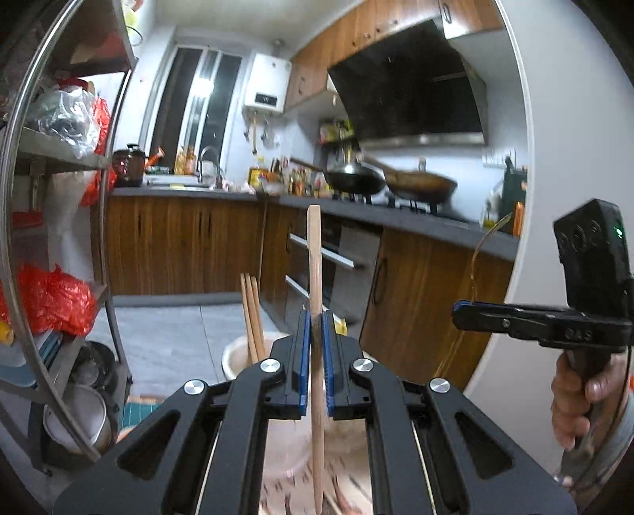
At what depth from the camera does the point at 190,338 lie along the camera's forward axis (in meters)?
1.178

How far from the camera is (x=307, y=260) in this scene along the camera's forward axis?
43.19 inches

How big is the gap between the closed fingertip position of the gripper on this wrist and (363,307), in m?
0.675

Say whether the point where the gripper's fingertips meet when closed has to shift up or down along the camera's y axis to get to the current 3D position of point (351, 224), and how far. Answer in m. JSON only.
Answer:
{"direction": "up", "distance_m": 0.158}

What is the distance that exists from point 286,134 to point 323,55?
0.810 m

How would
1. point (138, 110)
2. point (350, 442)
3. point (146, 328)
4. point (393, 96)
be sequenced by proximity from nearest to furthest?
point (350, 442) → point (393, 96) → point (146, 328) → point (138, 110)

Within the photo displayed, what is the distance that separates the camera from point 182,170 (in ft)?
5.637

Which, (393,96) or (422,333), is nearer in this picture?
(422,333)

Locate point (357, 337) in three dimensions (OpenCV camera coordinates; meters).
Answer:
(0.148, 0.263, 0.797)

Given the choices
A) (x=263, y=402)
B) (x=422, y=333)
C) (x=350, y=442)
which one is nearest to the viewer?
(x=263, y=402)

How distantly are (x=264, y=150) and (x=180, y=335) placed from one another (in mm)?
1618

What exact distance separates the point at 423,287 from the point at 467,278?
0.427ft

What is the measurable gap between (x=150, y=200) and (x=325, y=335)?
1524mm

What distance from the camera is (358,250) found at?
79.9 cm

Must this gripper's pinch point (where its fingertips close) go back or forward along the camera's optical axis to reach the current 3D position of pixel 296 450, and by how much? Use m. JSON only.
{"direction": "forward", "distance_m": 0.042}

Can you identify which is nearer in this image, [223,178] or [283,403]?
[283,403]

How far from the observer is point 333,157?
5.906ft

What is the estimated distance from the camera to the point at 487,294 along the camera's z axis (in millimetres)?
419

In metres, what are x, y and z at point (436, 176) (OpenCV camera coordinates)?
(0.442, -0.303, 0.771)

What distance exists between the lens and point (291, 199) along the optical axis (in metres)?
1.176

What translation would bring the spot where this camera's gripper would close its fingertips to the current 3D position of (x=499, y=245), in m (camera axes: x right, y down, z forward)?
(0.361, -0.064, 0.244)

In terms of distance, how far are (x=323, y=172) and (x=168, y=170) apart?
1.381 metres

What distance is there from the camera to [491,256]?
413 mm

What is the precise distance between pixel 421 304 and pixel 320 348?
0.543 meters

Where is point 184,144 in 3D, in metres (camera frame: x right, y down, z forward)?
(-1.124, -1.011, 1.733)

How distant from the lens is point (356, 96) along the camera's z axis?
1213 millimetres
